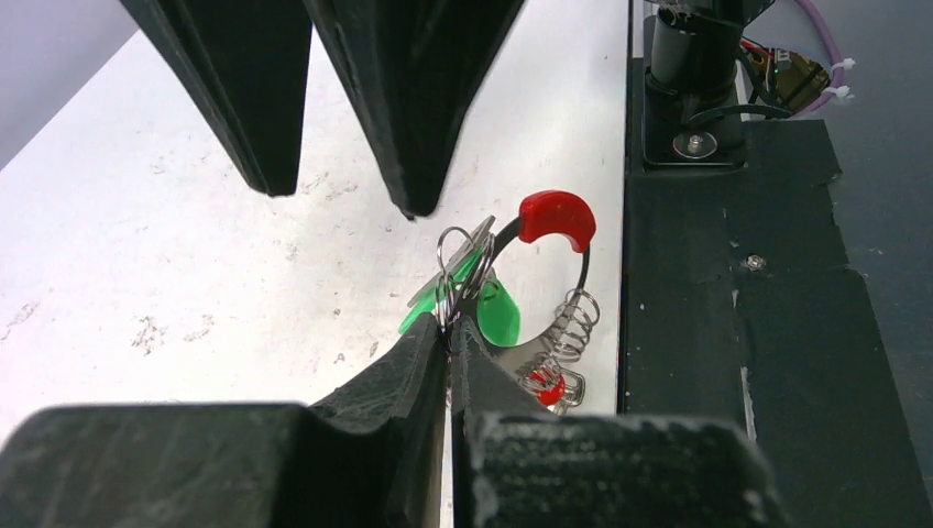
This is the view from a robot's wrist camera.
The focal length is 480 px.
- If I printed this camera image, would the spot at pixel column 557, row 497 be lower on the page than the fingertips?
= yes
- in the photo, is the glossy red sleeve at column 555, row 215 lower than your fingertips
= no
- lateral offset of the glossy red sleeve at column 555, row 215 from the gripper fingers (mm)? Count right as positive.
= +38
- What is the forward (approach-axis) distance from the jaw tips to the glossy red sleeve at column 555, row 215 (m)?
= 0.04
